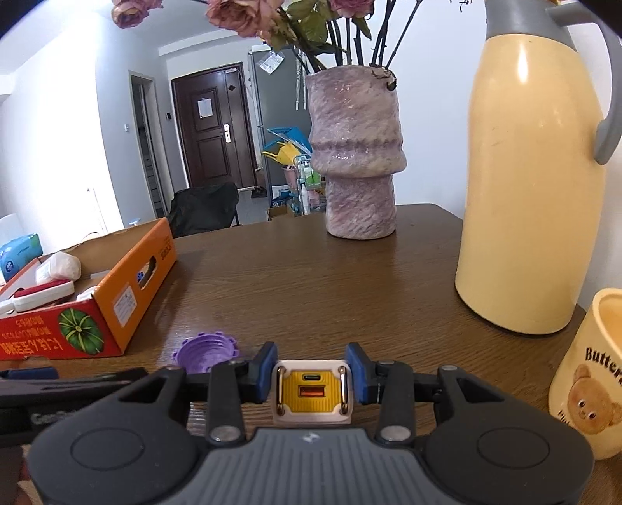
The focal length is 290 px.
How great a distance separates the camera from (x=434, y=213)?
481 mm

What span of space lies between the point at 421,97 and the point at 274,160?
7.023 ft

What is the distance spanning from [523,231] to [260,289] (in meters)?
0.26

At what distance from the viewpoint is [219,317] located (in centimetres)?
27.8

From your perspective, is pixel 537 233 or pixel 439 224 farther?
pixel 439 224

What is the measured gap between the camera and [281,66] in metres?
2.21

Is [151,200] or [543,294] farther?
[151,200]

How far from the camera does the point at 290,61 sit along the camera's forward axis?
86.45 inches

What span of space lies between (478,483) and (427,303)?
24.0 centimetres

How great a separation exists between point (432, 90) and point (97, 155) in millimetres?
2765

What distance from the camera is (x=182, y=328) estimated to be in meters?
0.27

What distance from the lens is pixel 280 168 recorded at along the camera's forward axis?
2.70m

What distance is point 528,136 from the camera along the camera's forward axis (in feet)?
0.46

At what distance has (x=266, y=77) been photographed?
7.417ft

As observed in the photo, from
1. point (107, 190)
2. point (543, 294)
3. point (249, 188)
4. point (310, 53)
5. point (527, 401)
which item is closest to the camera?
point (527, 401)

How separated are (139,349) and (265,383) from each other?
211mm

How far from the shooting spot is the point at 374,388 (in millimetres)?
91

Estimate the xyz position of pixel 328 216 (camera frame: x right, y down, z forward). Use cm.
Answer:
(2.3, -9.4, 41.9)

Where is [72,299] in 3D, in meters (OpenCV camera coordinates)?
(-0.389, 0.031, 0.347)

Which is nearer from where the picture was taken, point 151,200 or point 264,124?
point 264,124

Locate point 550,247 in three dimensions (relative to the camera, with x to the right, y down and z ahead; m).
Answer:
(0.178, -0.025, 0.161)

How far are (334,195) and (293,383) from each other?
32.2cm

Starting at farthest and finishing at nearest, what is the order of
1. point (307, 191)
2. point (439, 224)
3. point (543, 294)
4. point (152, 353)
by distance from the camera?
point (307, 191)
point (439, 224)
point (152, 353)
point (543, 294)
